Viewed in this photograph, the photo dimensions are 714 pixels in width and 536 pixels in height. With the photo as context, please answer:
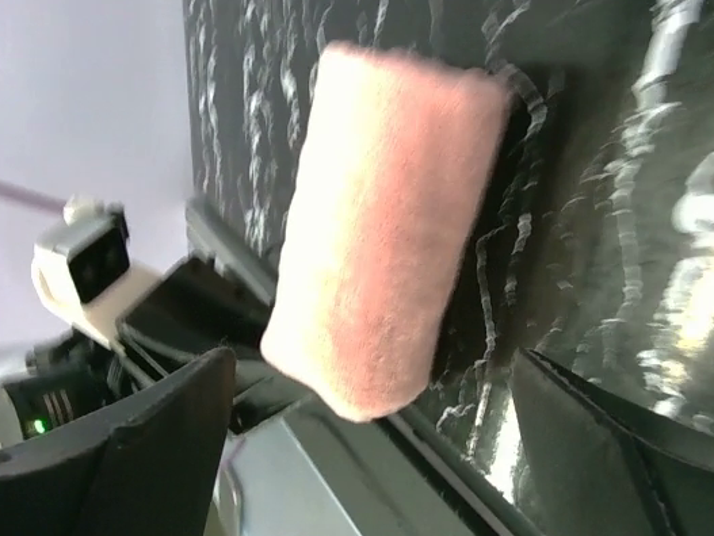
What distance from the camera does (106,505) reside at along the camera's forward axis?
0.080 meters

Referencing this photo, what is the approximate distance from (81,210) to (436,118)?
0.225 m

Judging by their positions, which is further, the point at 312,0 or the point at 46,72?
the point at 46,72

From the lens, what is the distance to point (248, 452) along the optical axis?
0.727m

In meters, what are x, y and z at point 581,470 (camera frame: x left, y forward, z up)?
(-0.043, 0.097, -0.039)

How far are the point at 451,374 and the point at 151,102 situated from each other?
607mm

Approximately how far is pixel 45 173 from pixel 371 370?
63.5 centimetres

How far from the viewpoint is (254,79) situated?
1.653 ft

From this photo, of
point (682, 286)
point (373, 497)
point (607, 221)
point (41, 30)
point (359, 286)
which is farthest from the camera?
point (41, 30)

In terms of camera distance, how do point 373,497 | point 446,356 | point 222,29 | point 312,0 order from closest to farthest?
point 446,356, point 312,0, point 373,497, point 222,29

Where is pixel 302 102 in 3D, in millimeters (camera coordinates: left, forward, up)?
(42, 423, 129)

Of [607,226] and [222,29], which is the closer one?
[607,226]

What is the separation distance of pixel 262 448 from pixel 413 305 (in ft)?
1.637

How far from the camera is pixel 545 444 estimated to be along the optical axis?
0.119m

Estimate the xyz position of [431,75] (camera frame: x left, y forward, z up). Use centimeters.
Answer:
(-2.8, 20.1, 7.2)

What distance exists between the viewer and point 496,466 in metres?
0.283

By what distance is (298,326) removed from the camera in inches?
10.08

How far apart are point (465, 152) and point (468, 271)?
81mm

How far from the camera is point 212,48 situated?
598 millimetres

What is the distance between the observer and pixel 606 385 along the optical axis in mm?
216

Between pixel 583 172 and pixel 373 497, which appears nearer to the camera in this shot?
pixel 583 172

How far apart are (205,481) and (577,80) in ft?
0.638

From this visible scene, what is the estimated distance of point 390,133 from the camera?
0.208 meters
